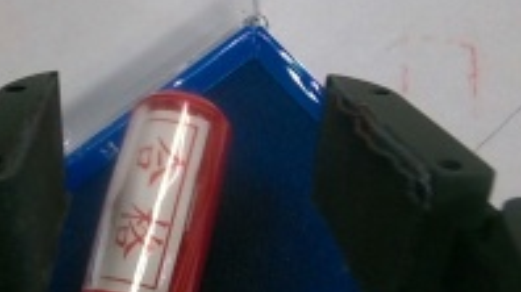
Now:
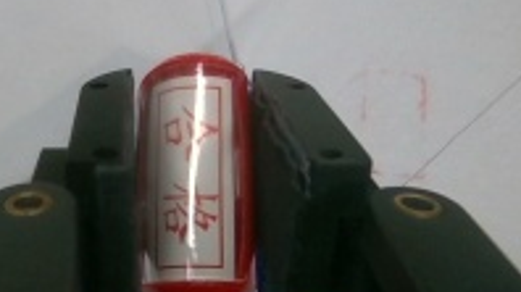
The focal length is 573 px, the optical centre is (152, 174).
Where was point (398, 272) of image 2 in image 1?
on the gripper
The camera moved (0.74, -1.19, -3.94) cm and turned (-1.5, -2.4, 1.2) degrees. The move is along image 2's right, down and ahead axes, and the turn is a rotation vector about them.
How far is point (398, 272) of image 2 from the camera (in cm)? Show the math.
Match in image 1: it moves with the camera, so can't triangulate
Estimated depth ≈ 6.9 cm
